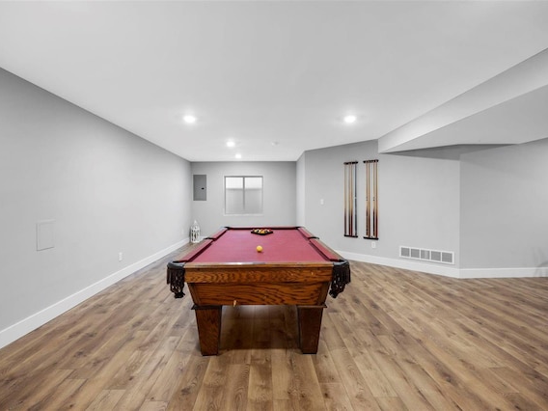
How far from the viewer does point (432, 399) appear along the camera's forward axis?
1.57 m

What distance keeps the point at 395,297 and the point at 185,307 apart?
2.58 metres

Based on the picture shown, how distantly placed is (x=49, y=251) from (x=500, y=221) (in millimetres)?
6115

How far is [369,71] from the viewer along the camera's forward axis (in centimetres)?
220

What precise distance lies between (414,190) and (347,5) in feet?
12.1

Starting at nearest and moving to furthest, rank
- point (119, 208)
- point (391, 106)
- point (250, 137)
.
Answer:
point (391, 106) < point (119, 208) < point (250, 137)

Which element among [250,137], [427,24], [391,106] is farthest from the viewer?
[250,137]

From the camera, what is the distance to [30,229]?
2375 mm

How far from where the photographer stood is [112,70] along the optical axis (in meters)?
2.15

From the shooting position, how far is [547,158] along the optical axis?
400 centimetres

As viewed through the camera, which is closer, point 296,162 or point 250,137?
point 250,137

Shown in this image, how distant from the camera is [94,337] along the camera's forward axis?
2.25 meters

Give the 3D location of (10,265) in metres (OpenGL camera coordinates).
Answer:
(-2.31, -0.53, -2.17)

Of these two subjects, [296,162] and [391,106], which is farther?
[296,162]

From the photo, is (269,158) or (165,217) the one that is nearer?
(165,217)

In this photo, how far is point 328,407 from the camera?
150 cm

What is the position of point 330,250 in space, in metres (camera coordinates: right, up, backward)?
(0.51, -0.40, -2.26)

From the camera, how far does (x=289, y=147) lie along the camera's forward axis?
5.35 meters

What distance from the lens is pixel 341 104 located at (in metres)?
2.96

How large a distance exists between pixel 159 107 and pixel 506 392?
13.1 feet

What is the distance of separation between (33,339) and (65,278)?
0.71 metres

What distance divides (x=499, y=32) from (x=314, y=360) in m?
2.66

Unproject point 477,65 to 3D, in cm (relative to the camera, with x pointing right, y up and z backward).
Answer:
(168, 117, -209)
